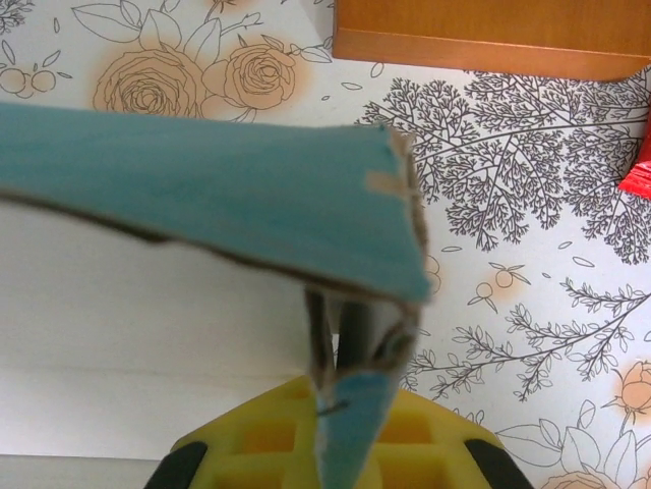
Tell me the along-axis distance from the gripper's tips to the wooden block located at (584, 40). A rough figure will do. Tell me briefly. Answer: Roughly 9 cm.
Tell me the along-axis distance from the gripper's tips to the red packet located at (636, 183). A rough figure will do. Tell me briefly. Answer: Roughly 8 cm.
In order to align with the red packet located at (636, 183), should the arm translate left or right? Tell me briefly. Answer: Looks like right.
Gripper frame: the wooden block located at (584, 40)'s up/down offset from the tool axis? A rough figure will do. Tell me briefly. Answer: 8 cm up in the tool frame.
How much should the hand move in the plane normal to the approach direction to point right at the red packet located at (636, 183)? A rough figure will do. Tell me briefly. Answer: It's 12 cm right and 3 cm up.
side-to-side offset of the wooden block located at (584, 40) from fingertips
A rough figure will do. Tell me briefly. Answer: Probably 9 cm right.
